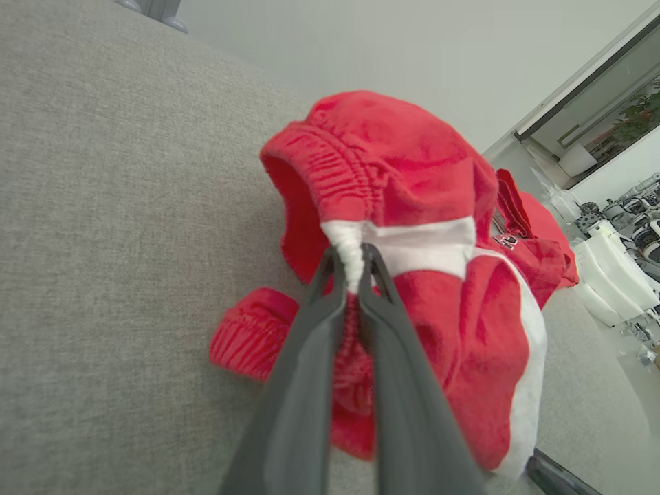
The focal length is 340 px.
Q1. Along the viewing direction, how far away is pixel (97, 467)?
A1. ~3.8 inches.

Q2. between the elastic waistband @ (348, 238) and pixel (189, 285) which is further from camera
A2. Pixel (189, 285).

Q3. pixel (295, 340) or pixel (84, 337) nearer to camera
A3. Pixel (295, 340).

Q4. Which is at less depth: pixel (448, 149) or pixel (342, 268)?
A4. Pixel (342, 268).

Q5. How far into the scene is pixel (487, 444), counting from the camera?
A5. ~5.8 inches.

